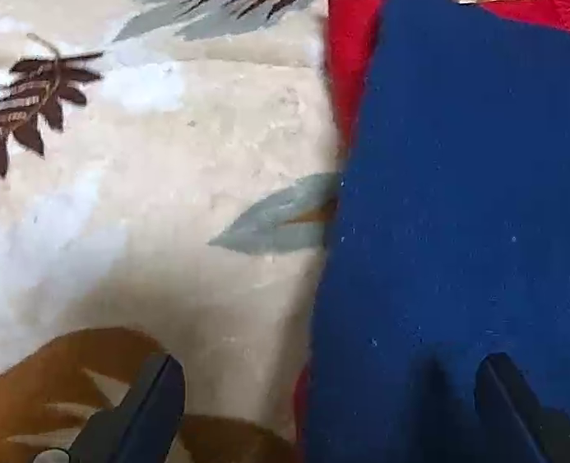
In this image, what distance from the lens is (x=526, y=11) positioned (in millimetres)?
247

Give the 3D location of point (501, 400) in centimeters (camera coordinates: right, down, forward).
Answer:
(4.4, 3.5, 9.4)

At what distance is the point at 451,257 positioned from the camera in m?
0.152

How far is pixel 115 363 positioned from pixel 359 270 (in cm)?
8.5

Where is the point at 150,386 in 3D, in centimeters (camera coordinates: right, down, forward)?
(-2.8, 3.2, 9.8)

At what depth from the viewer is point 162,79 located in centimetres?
23.1

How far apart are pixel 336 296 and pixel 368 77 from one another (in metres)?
0.090

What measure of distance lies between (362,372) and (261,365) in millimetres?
37

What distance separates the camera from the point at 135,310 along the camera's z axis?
16.8cm

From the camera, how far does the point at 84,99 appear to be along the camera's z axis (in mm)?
228

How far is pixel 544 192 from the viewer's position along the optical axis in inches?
6.39

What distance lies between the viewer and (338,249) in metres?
0.157

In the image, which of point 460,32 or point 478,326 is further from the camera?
point 460,32

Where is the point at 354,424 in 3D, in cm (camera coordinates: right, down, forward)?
(1.8, 5.2, 12.8)

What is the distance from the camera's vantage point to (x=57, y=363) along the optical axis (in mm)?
157

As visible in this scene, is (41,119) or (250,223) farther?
(41,119)

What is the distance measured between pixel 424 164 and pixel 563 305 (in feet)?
0.223

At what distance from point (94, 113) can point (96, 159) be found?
30mm

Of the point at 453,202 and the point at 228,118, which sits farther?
the point at 228,118

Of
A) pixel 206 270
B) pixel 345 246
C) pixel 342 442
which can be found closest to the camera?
pixel 342 442

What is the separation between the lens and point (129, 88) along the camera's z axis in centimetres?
22.9

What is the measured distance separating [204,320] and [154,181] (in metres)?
0.064

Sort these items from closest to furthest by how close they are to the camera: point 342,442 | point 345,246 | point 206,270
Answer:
1. point 342,442
2. point 345,246
3. point 206,270
